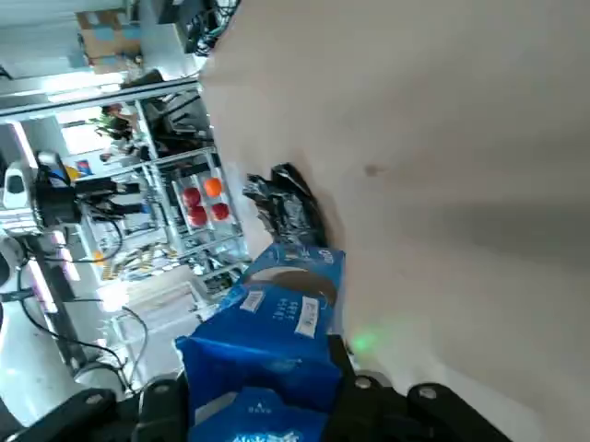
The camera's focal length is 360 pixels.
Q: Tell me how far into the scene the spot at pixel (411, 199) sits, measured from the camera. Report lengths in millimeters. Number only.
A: 601
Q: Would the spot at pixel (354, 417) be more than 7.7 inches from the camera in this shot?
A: no
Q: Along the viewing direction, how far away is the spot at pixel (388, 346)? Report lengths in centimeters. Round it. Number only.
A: 82
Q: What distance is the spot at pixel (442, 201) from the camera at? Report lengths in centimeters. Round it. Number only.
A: 54
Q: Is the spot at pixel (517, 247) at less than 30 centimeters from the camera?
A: no
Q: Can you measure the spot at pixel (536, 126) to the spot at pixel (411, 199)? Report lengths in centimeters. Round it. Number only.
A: 23
